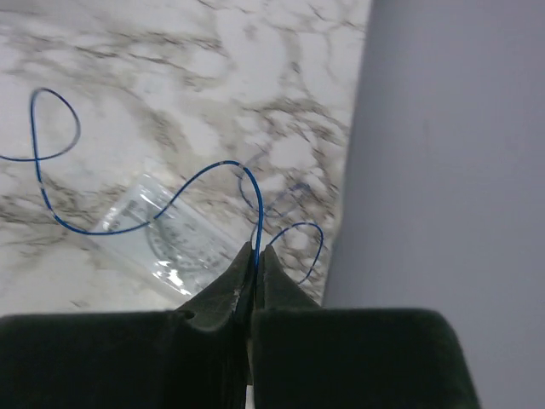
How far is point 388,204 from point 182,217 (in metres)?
0.225

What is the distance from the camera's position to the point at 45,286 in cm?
27.4

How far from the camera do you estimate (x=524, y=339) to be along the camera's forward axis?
9.50 inches

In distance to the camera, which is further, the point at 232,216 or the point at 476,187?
the point at 232,216

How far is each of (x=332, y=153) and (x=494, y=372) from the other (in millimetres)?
258

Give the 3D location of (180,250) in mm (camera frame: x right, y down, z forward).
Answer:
(-90, 41, 320)

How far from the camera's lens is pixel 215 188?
335 mm

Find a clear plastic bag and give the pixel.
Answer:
[145,247]

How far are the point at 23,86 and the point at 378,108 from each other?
36.5 cm

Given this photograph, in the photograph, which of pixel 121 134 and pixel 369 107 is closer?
pixel 121 134

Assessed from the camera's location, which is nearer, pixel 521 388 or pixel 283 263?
pixel 521 388

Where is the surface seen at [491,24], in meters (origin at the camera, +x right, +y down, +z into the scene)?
(0.200, -0.169, 0.305)

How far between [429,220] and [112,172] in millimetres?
301

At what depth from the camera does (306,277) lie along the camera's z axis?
388mm

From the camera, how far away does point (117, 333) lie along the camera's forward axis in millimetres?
33

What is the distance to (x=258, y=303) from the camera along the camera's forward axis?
0.273 ft

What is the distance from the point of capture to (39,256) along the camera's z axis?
27.1 cm

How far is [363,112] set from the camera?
42.1 centimetres
